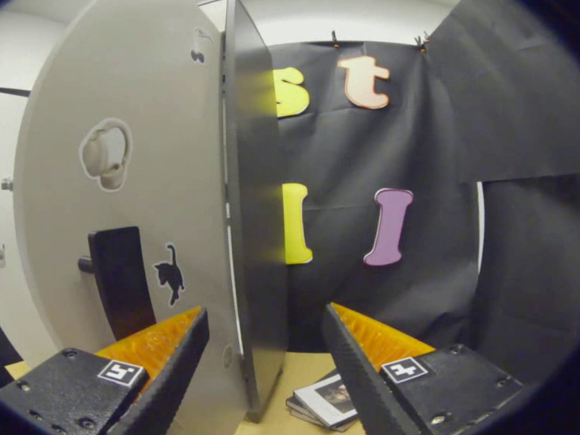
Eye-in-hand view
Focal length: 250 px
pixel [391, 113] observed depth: 74.2 cm
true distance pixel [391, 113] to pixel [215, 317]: 86.0 cm
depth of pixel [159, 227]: 17.5 cm
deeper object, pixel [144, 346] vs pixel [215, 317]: pixel [215, 317]
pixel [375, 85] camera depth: 73.7 cm
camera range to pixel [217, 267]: 26.6 cm
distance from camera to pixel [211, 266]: 25.3 cm
